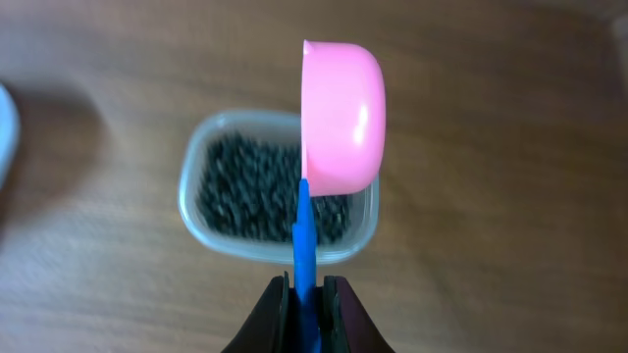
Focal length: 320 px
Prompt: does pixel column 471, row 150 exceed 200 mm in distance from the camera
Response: Yep.

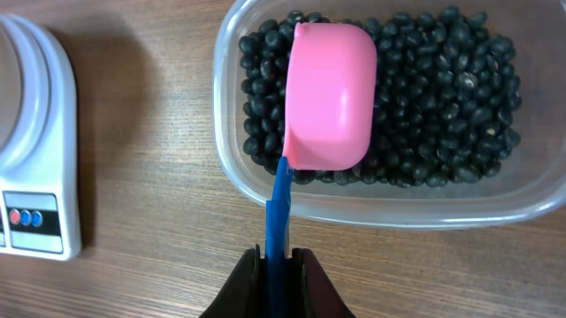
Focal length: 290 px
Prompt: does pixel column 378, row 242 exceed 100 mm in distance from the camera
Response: Yep.

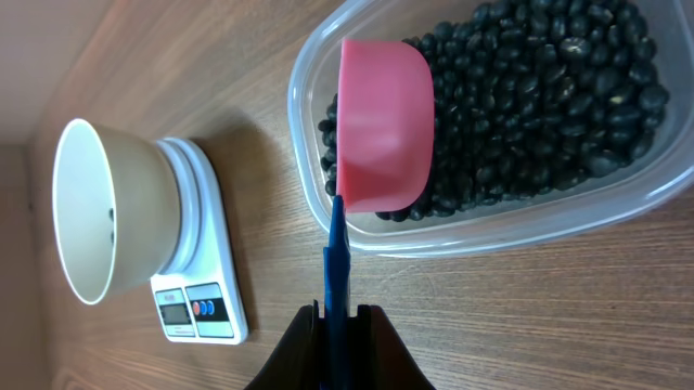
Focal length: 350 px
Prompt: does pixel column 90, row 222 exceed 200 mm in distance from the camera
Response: Yep.

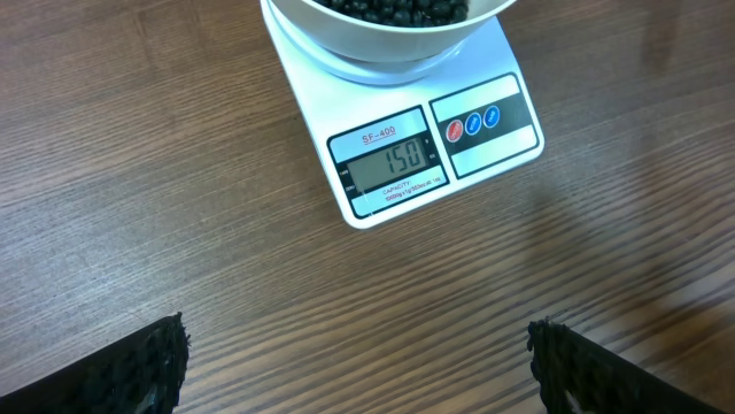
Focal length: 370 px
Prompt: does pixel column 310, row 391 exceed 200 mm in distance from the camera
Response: Yep.

